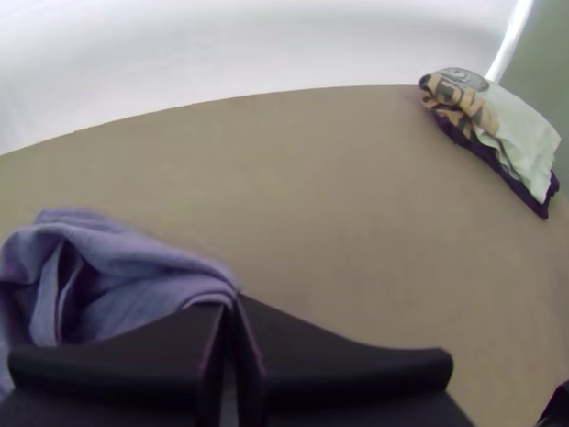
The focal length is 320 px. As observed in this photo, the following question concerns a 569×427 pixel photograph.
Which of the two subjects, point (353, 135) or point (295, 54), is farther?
point (295, 54)

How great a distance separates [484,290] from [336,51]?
46.6 centimetres

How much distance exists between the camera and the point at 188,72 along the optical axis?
0.450 metres

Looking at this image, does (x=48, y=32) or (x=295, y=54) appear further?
(x=295, y=54)

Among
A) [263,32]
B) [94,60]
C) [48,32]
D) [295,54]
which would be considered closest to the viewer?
[48,32]

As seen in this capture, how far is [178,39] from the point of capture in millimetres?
399

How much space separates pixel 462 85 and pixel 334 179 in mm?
315

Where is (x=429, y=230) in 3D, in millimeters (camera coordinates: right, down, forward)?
(184, 19, 369)

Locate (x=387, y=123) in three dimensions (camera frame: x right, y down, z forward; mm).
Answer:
(170, -142, 478)

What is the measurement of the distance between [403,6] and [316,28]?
0.208 m

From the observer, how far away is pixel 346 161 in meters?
0.412

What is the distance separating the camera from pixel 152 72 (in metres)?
0.421

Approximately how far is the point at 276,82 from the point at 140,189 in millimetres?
328

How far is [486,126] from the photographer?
42.7 cm

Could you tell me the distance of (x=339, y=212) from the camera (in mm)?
361

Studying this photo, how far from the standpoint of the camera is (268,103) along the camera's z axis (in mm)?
461

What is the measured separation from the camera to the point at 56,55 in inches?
12.53

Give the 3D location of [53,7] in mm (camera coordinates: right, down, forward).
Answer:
(-283, -277, 263)

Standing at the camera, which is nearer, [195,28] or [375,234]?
[375,234]

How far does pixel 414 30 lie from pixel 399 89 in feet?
0.529

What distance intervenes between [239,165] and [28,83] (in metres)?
0.344

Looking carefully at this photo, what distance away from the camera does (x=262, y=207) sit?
0.350 meters

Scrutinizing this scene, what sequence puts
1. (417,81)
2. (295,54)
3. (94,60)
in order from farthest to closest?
(417,81), (295,54), (94,60)
